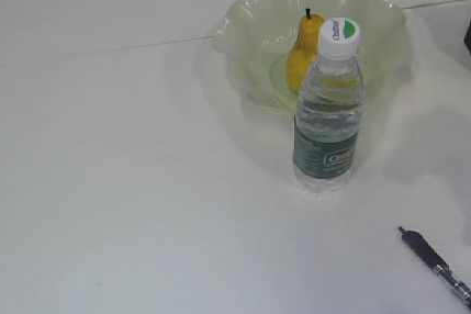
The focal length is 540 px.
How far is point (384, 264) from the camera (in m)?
0.51
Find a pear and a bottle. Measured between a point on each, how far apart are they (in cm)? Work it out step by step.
Pear: pixel (303, 54), depth ≈ 58.2 cm
Bottle: pixel (332, 92), depth ≈ 44.9 cm
Difference in the image plane ≈ 7.7 cm
Depth difference = 58.2 - 44.9 = 13.3 cm
Distance = sqrt(difference in the image plane^2 + depth difference^2) = sqrt(7.7^2 + 13.3^2) = 15.4 cm
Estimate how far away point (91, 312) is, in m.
0.51
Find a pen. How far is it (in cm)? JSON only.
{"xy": [413, 238], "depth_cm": 51.1}
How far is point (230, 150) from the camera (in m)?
0.59
